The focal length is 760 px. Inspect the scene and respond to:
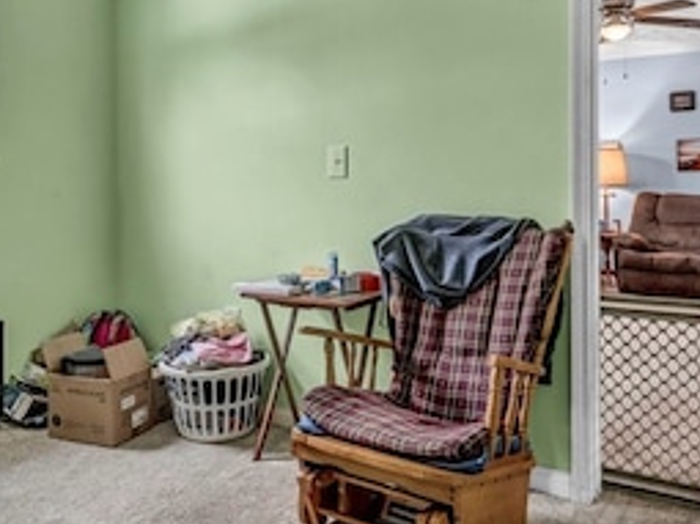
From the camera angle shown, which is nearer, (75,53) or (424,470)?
(424,470)

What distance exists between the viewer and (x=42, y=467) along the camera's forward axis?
9.23 feet

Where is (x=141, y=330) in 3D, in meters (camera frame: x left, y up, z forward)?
(1.07, -0.34, 3.82)

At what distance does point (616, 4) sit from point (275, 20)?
276cm

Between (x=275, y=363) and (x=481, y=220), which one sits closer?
(x=481, y=220)

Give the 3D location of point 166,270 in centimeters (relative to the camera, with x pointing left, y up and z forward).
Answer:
(92, -3, 372)

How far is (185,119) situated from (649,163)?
5900mm

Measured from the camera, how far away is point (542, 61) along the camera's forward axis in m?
2.61

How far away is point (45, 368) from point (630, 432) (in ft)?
8.37

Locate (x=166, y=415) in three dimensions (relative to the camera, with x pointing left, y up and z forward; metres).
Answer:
(0.84, -0.68, 3.42)

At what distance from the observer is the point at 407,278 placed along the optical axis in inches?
104

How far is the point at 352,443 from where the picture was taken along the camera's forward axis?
83.0 inches

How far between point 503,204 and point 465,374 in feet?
2.11

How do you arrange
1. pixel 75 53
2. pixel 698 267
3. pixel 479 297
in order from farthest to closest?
pixel 698 267, pixel 75 53, pixel 479 297

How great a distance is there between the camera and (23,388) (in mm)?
3368

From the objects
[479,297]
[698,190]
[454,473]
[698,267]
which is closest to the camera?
[454,473]

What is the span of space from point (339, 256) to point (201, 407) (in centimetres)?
83

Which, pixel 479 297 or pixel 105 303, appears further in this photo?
pixel 105 303

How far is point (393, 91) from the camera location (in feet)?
9.70

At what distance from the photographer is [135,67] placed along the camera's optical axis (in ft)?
12.3

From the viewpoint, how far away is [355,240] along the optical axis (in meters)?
3.10

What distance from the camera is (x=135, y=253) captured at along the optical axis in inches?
151

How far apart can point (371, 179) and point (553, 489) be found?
1.29 meters
